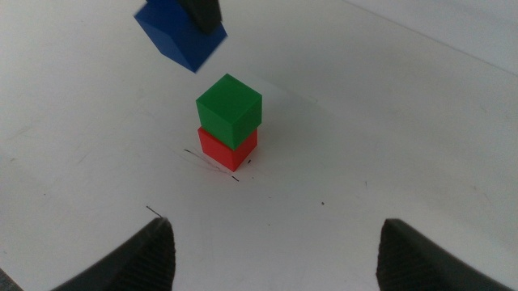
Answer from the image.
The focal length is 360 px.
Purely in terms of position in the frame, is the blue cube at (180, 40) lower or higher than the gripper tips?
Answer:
In the frame, the blue cube at (180, 40) appears higher than the gripper tips.
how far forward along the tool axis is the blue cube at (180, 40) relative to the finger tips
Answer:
197 millimeters ahead.
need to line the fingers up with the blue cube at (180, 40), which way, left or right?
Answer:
Left, I think.
